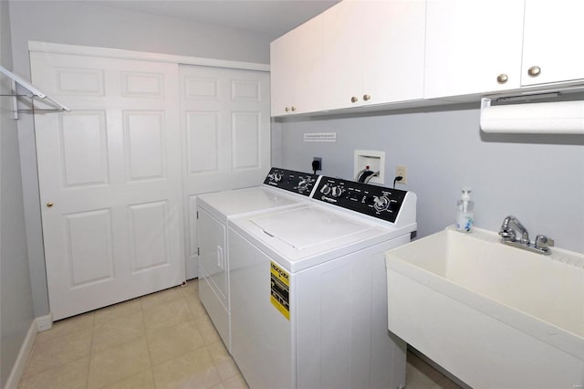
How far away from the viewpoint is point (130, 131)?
2371mm

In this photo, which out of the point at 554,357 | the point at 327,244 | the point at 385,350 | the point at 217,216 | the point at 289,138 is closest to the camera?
the point at 554,357

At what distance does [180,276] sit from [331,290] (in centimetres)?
189

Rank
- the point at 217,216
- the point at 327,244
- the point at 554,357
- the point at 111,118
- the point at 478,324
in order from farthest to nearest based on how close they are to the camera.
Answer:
the point at 111,118 > the point at 217,216 > the point at 327,244 > the point at 478,324 > the point at 554,357

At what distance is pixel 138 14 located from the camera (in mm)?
2268

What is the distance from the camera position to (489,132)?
1275 mm

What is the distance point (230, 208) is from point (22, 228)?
4.53ft

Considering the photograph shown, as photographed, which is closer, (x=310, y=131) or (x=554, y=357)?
(x=554, y=357)

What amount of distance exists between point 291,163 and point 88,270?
1833 millimetres

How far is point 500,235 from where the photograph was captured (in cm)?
135

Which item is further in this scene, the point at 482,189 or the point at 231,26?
the point at 231,26

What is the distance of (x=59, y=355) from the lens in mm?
1918

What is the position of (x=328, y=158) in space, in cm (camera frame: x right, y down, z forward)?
(28, -27, 235)

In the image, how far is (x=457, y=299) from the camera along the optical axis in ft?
3.40

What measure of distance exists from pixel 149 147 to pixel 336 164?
4.81 ft

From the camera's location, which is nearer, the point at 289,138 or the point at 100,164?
the point at 100,164

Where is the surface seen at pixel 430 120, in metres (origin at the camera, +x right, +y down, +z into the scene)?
(0.73, -0.39, 1.65)

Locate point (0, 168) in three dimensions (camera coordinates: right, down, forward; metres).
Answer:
(-1.55, -0.14, 1.66)

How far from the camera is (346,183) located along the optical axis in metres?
1.80

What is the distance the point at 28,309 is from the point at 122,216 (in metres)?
0.80

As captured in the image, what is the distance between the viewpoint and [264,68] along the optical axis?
282 centimetres

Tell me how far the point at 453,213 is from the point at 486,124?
1.74 feet

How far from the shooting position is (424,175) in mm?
1700
